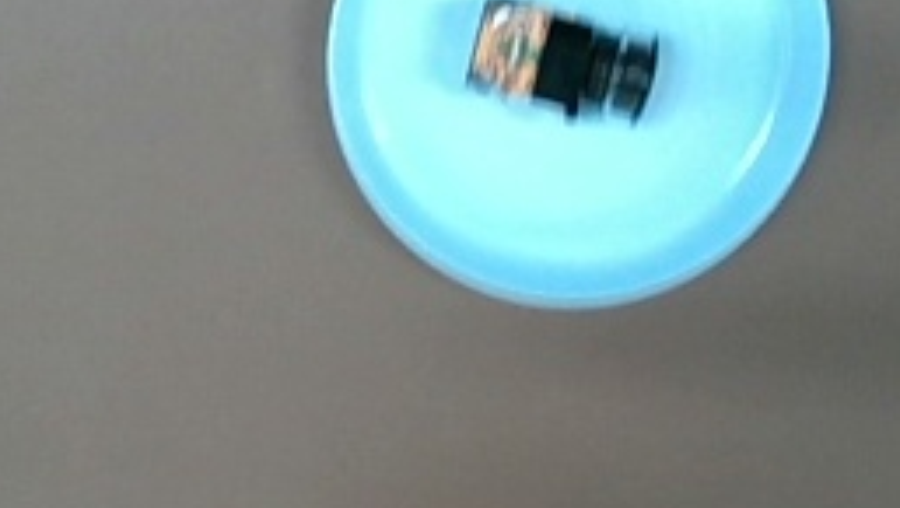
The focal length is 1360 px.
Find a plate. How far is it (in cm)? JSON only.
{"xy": [726, 187], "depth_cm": 52.3}
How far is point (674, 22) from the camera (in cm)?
51.1
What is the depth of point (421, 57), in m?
0.519
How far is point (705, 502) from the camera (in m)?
0.566
